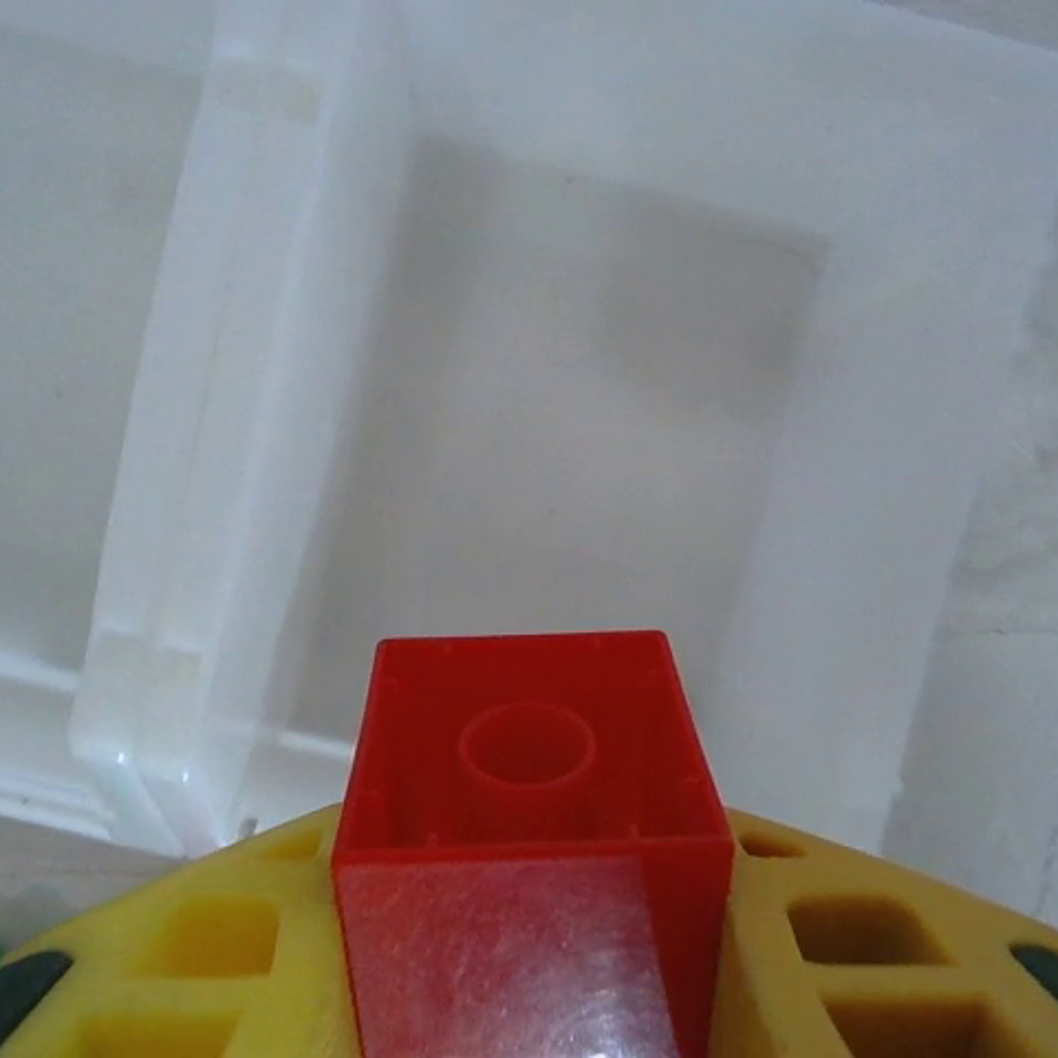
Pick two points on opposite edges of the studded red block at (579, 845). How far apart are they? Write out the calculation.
Actual size: about 3.0 cm
Edge pixels: (336, 845), (732, 845)
Apparent size = 732 - 336 = 396 px
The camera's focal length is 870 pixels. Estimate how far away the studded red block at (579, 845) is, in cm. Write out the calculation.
Depth = focal length * actual size / apparent size = 870 * 3.0 / 396 = 6.6 cm
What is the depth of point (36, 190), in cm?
20.3
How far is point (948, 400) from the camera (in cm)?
21.2
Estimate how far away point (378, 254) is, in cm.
20.3
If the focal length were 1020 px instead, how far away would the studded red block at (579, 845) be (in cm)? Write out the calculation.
Depth = focal length * actual size / apparent size = 1020 * 3.0 / 396 = 7.7 cm
